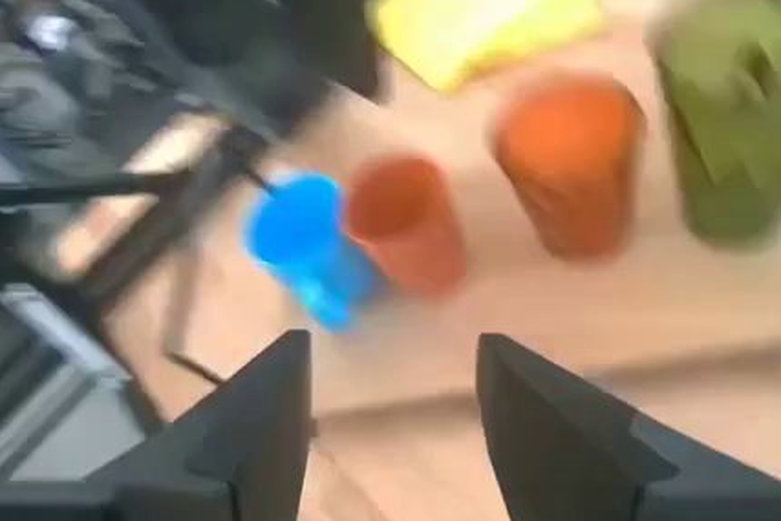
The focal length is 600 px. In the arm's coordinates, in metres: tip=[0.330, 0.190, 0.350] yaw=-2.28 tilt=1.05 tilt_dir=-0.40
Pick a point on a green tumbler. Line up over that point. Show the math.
Green tumbler: at (754, 52)
Spot straight below the gripper: below the picture
Error right in the picture ≈ 0.138 m
Error up in the picture ≈ 0.226 m
Picture right, in the arm's axes = (cos(yaw), sin(yaw)) = (cos(-2.28), sin(-2.28)) = (-0.651, -0.759)
Picture up, in the arm's axes = (-sin(yaw), cos(yaw)) = (0.759, -0.651)
Move = error right × picture right + error up × picture up = 0.138 × (-0.651, -0.759) + 0.226 × (0.759, -0.651) = (0.082, -0.252) m
Goal = tip + move = (0.330, 0.190) + (0.082, -0.252) = (0.412, -0.062) m
Length of the move = √(0.082² + (-0.252)²) = 0.265 m
Lined up before moving (within 0.02 m)? 0.265 ≥ 0.02, so no
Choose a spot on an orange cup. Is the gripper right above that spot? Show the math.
Orange cup: at (399, 223)
Spot straight below the gripper: below the picture
Error right in the picture ≈ -0.098 m
Error up in the picture ≈ 0.240 m
Picture right, in the arm's axes = (cos(yaw), sin(yaw)) = (cos(-2.28), sin(-2.28)) = (-0.651, -0.759)
Picture up, in the arm's axes = (-sin(yaw), cos(yaw)) = (0.759, -0.651)
Move = error right × picture right + error up × picture up = -0.098 × (-0.651, -0.759) + 0.240 × (0.759, -0.651) = (0.246, -0.082) m
Goal = tip + move = (0.330, 0.190) + (0.246, -0.082) = (0.576, 0.108) m
Length of the move = √(0.246² + (-0.082)²) = 0.259 m
Lined up (within 0.02 m)? 0.259 ≥ 0.02, so no
